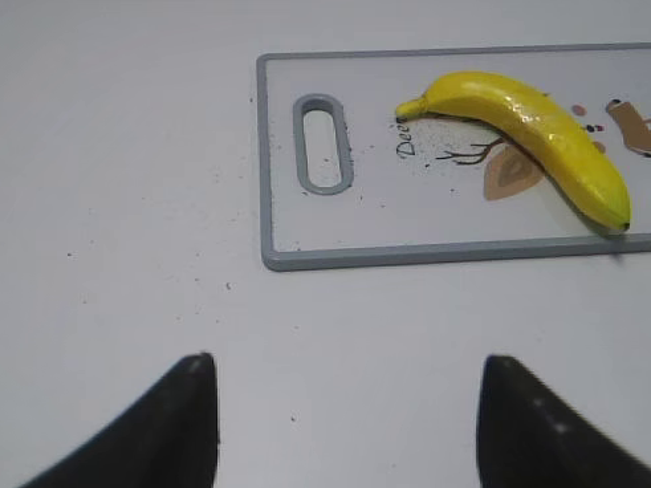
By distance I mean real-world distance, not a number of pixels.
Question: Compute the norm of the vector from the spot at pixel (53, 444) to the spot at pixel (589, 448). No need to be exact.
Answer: 13 inches

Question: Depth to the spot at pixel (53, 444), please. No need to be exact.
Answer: 14 inches

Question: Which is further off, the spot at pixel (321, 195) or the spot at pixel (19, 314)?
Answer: the spot at pixel (321, 195)

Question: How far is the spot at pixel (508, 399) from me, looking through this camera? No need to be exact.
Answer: 4 inches

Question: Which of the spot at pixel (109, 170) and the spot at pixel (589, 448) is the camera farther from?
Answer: the spot at pixel (109, 170)

